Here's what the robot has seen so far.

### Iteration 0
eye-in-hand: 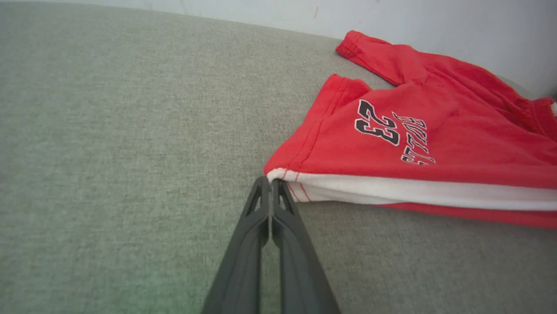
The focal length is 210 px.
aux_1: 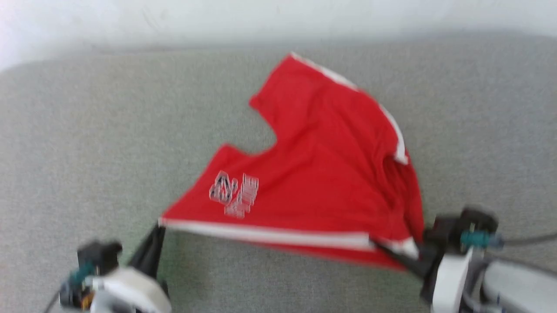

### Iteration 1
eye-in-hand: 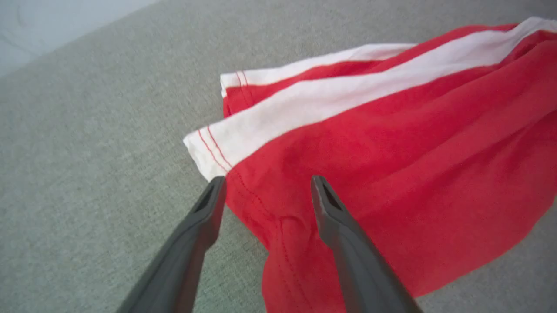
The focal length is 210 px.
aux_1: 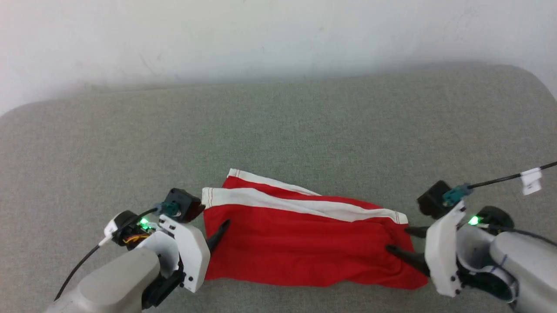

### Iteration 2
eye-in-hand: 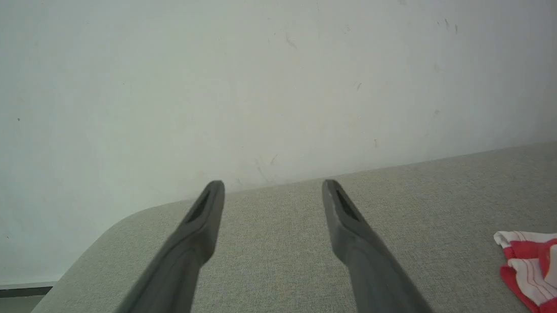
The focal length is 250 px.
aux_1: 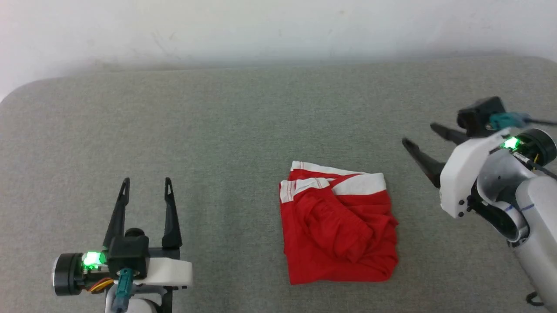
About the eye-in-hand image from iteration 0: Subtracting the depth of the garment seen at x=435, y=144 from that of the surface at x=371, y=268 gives -4.6 centimetres.
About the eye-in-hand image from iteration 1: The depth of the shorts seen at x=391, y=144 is 14.0 centimetres.
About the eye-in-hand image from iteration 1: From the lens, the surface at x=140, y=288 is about 5.3 centimetres away.
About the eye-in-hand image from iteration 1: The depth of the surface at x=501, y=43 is 16.7 centimetres.
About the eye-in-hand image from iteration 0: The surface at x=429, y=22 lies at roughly 48.3 centimetres from the camera.
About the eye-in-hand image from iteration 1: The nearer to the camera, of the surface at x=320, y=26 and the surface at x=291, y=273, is the surface at x=291, y=273.
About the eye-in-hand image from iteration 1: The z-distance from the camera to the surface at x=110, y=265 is 12.5 centimetres.
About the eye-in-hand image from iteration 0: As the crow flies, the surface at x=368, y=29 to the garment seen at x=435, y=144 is 42.6 centimetres.
